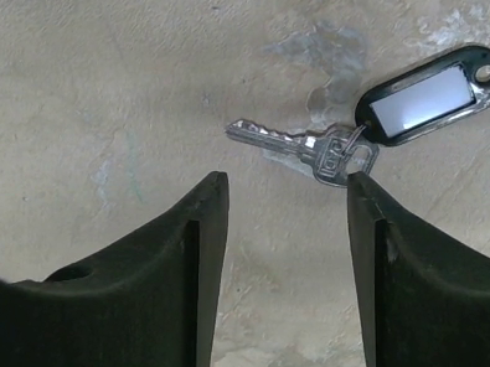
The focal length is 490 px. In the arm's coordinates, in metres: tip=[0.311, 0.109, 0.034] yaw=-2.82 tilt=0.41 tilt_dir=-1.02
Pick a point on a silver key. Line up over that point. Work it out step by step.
Silver key: at (325, 151)
Going straight down, the gripper lands at: (294, 143)
Gap right in the picture ≈ 0.012 m
Gap up in the picture ≈ -0.003 m
Picture right, in the arm's axes = (cos(yaw), sin(yaw)) = (cos(-2.82), sin(-2.82)) = (-0.949, -0.316)
Picture up, in the arm's axes = (-sin(yaw), cos(yaw)) = (0.316, -0.949)
Move = gap right × picture right + gap up × picture up = 0.012 × (-0.949, -0.316) + (-0.003) × (0.316, -0.949) = (-0.012, -0.001) m
Goal = tip + move = (0.311, 0.109) + (-0.012, -0.001) = (0.299, 0.108) m
Length of the move = √((-0.012)² + (-0.001)²) = 0.012 m
Lined up before moving (within 0.02 m)? 0.012 < 0.02, so yes
